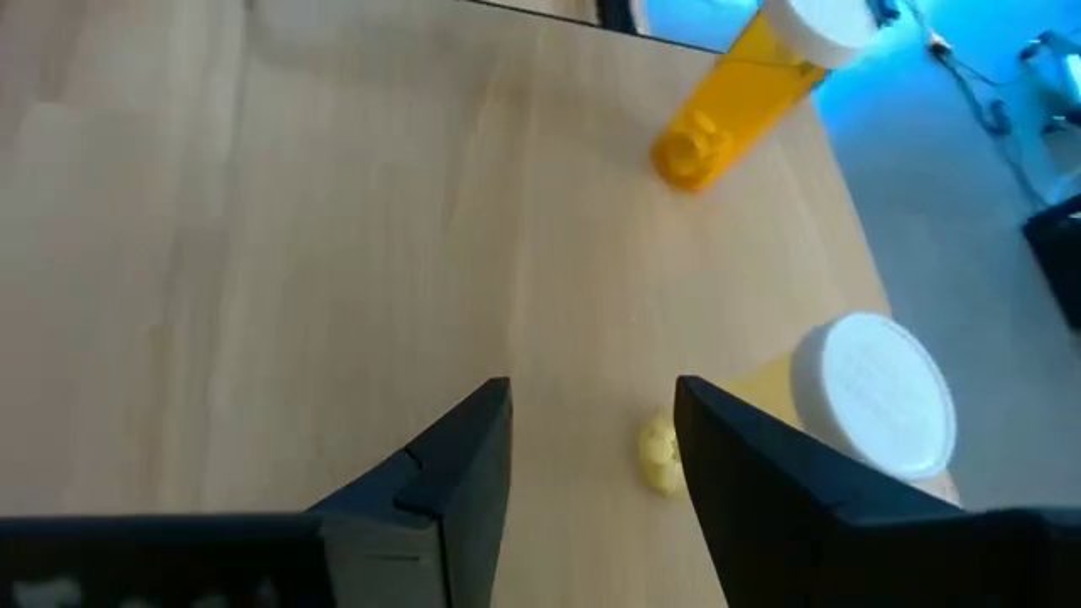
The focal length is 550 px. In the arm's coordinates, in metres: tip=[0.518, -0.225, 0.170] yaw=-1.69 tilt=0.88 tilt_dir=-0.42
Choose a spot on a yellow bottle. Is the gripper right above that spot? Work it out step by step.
Yellow bottle: pixel (845, 414)
Spot straight below the gripper: (562, 426)
Error right in the image ~ 0.020 m
Error up in the image ~ -0.012 m, ignoring height (the point only appears above the landing spot because of the viewpoint)
Image right, in the arm's axes = (cos(yaw), sin(yaw)) = (cos(-1.69), sin(-1.69)) = (-0.119, -0.993)
Image up, in the arm's axes = (-sin(yaw), cos(yaw)) = (0.993, -0.119)
Move = error right * image right + error up * image up = 0.020 * (-0.119, -0.993) + (-0.012) * (0.993, -0.119) = (-0.014, -0.018) m
New position = tip + move = (0.518, -0.225) + (-0.014, -0.018) = (0.504, -0.243) m
Distance to move = sqrt((-0.014)**2 + (-0.018)**2) = 0.023 m
Lined up (within 0.02 m)? 0.023 >= 0.02, so no
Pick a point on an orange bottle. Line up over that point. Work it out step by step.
Orange bottle: pixel (742, 93)
Spot straight below the gripper: (562, 426)
Error right in the image ~ 0.035 m
Error up in the image ~ 0.081 m
Image right, in the arm's axes = (cos(yaw), sin(yaw)) = (cos(-1.69), sin(-1.69)) = (-0.119, -0.993)
Image up, in the arm's axes = (-sin(yaw), cos(yaw)) = (0.993, -0.119)
Move = error right * image right + error up * image up = 0.035 * (-0.119, -0.993) + 0.081 * (0.993, -0.119) = (0.076, -0.044) m
New position = tip + move = (0.518, -0.225) + (0.076, -0.044) = (0.594, -0.269) m
Distance to move = sqrt(0.076**2 + (-0.044)**2) = 0.088 m
Lined up before the move (within 0.02 m)? 0.088 >= 0.02, so no
